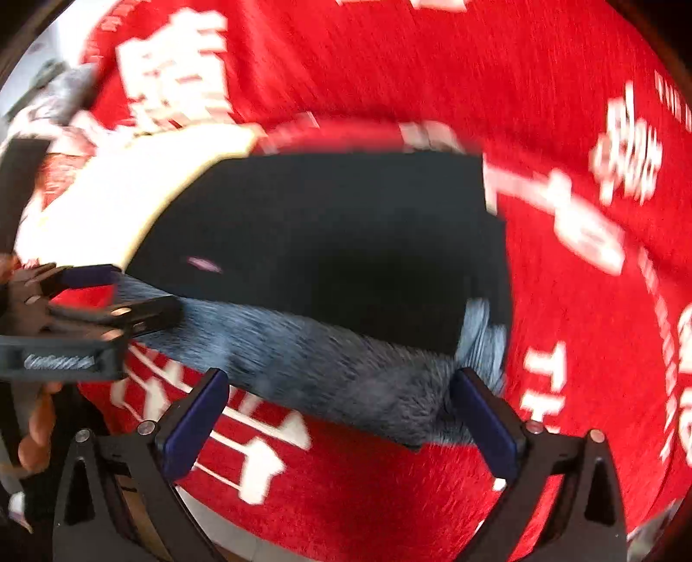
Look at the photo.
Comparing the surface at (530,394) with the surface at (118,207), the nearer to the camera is the surface at (530,394).
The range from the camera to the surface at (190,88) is 34.3 cm.
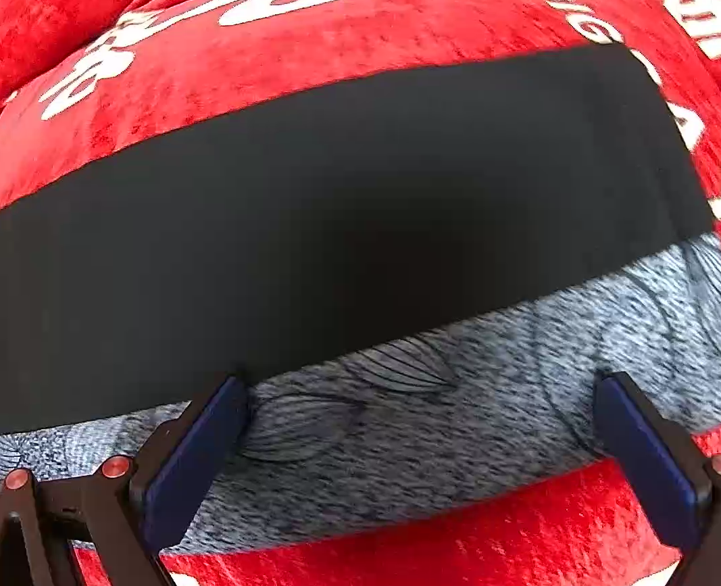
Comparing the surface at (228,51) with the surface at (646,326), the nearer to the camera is the surface at (646,326).
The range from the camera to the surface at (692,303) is 9.0 cm.
